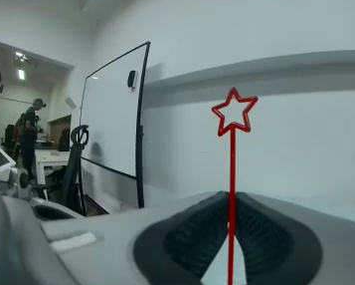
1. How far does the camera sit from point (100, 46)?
6.8 ft
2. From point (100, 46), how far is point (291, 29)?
8.3 ft
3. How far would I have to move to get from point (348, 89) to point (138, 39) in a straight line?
5.6 ft
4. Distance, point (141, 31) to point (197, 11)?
2.2 ft
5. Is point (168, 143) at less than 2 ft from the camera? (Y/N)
N
